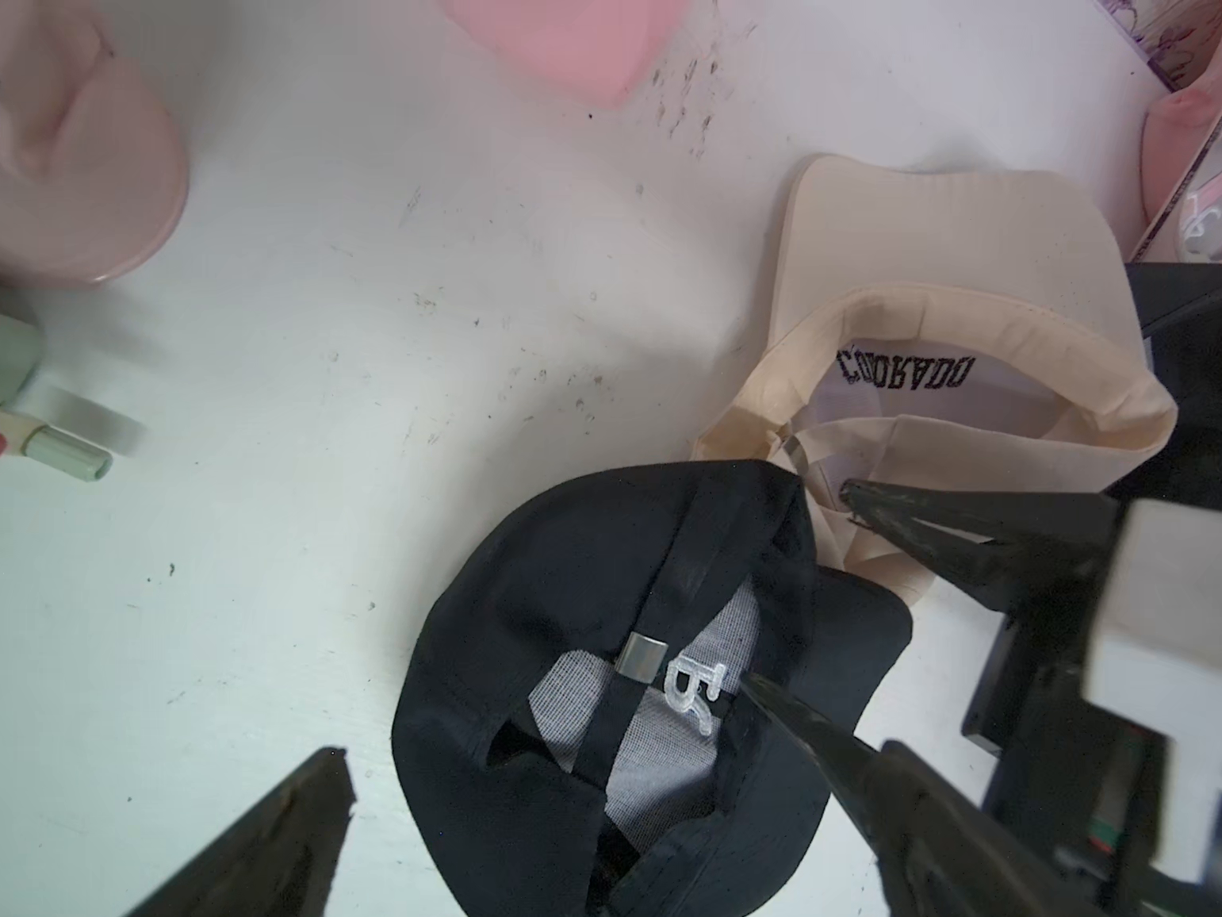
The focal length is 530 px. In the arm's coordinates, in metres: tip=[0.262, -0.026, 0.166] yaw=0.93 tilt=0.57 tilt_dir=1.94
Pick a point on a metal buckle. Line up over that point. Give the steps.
Metal buckle: pixel (640, 660)
Going straight down, the gripper lands at: (521, 619)
Offset right in the picture ~ 0.048 m
Offset up in the picture ~ -0.021 m
Picture right, in the arm's axes = (cos(yaw), sin(yaw)) = (cos(0.93), sin(0.93)) = (0.598, 0.802)
Picture up, in the arm's axes = (-sin(yaw), cos(yaw)) = (-0.802, 0.598)
Move = offset right * picture right + offset up * picture up = 0.048 * (0.598, 0.802) + (-0.021) * (-0.802, 0.598) = (0.046, 0.026) m
New position = tip + move = (0.262, -0.026) + (0.046, 0.026) = (0.308, 0.000) m
Length of the move = sqrt(0.046**2 + 0.026**2) = 0.053 m
Lined up before the move (within 0.02 m)? 0.053 >= 0.02, so no
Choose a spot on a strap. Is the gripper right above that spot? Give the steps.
Strap: pixel (683, 569)
Going straight down, the gripper lands at: (521, 619)
Offset right in the picture ~ 0.059 m
Offset up in the picture ~ 0.016 m
Picture right, in the arm's axes = (cos(yaw), sin(yaw)) = (cos(0.93), sin(0.93)) = (0.598, 0.802)
Picture up, in the arm's axes = (-sin(yaw), cos(yaw)) = (-0.802, 0.598)
Move = offset right * picture right + offset up * picture up = 0.059 * (0.598, 0.802) + 0.016 * (-0.802, 0.598) = (0.022, 0.057) m
New position = tip + move = (0.262, -0.026) + (0.022, 0.057) = (0.284, 0.031) m
Length of the move = sqrt(0.022**2 + 0.057**2) = 0.061 m
Lined up (within 0.02 m)? 0.061 >= 0.02, so no
